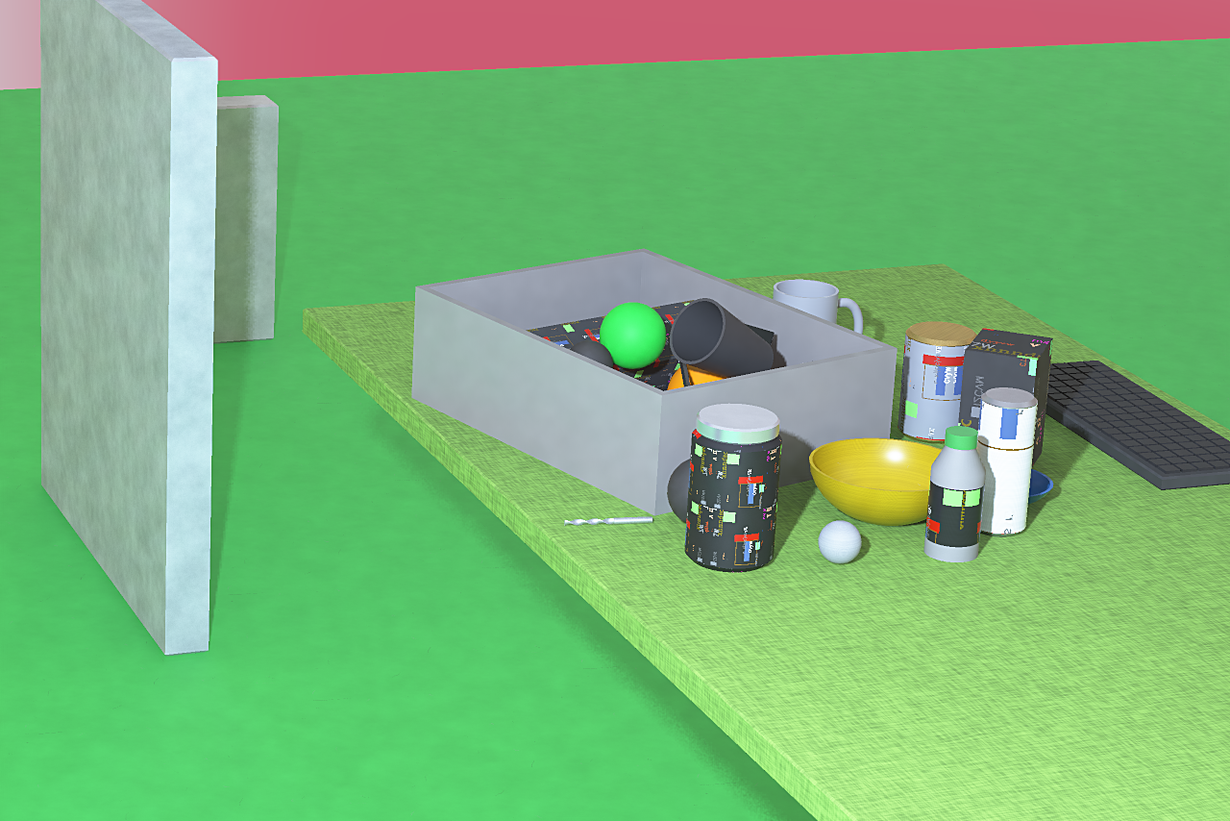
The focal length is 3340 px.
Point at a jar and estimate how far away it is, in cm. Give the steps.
Position in the image: (733, 487)
Edge pixels: (728, 571), (739, 404)
Size in pixels = √((739 − 728)² + (571 − 404)²) = 167 px
True size ≈ 15.2 cm
Depth = focal length × true size / size in pixels = 3340 × 15.2 / 167 = 304.0 cm
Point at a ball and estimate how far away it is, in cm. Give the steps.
Position in the image: (633, 335)
Edge pixels: (615, 307), (652, 362)
Size in pixels = √((652 − 615)² + (362 − 307)²) = 66 px
True size ≈ 6.6 cm
Depth = focal length × true size / size in pixels = 3340 × 6.6 / 66 = 334.0 cm
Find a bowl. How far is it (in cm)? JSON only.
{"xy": [875, 479], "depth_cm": 324.6}
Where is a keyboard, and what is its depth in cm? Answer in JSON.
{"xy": [1136, 427], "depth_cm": 343.5}
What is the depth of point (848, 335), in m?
3.343
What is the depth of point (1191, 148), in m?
7.635
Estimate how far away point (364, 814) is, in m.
4.114
